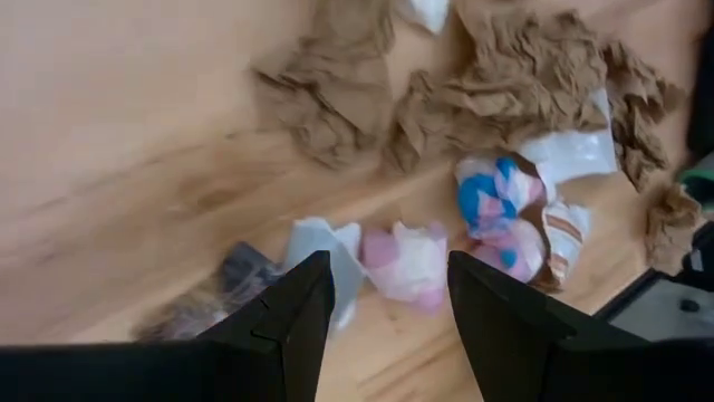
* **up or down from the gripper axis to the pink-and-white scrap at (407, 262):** down
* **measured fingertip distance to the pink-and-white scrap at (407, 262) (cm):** 10.5
